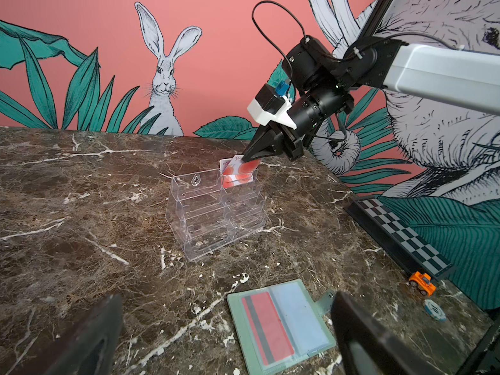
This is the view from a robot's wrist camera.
> Robot, how far are your fingertips from the red credit card at column 273, row 343?
~282 mm
